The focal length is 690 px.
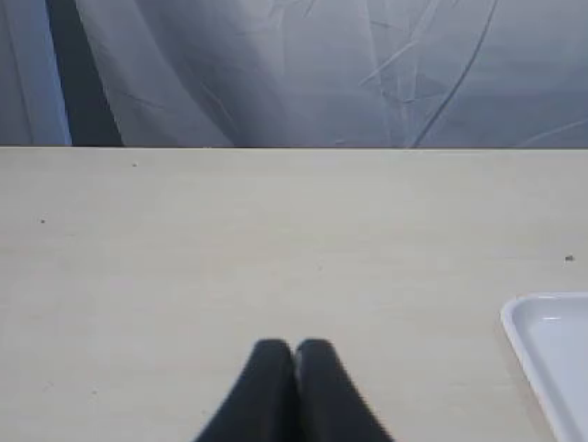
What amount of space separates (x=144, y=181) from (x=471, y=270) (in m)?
0.299

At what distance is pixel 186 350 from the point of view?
423 millimetres

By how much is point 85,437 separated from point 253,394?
0.992 feet

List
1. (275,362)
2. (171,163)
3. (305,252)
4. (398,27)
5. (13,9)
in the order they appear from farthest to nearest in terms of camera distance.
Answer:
1. (13,9)
2. (398,27)
3. (171,163)
4. (305,252)
5. (275,362)

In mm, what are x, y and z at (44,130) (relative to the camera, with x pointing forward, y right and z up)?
(1018, -367, 133)

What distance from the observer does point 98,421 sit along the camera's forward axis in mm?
375

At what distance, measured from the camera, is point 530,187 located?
609 mm

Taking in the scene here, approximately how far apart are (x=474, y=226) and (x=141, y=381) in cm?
28.7

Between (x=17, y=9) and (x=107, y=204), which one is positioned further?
(x=17, y=9)

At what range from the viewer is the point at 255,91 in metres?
0.818

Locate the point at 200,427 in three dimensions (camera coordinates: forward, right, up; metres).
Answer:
(0.371, -0.049, -0.109)

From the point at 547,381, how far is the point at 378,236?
0.181 m

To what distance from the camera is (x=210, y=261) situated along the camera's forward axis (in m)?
0.507

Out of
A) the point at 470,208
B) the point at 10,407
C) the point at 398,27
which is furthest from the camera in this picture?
the point at 398,27

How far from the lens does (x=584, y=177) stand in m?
0.625

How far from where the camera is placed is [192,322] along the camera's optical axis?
44.5 cm

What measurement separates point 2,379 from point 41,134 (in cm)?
68.7

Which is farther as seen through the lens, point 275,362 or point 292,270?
point 292,270

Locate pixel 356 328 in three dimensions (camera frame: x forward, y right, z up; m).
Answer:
(0.441, 0.039, -0.068)

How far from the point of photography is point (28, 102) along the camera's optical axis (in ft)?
3.258

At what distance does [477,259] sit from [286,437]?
0.436 m

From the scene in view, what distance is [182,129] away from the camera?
908mm
